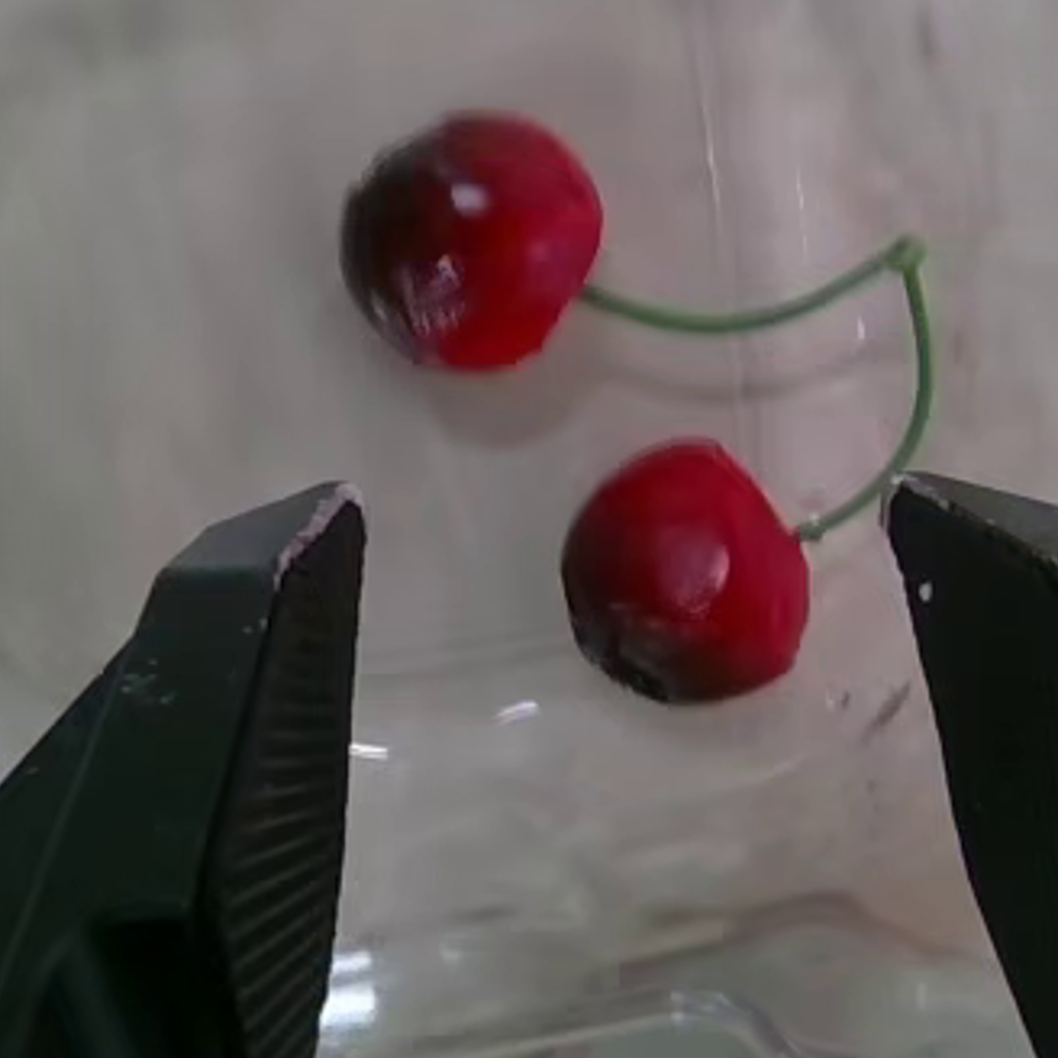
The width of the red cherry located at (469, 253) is 3.3 cm.
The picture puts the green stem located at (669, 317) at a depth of 17.1 cm.
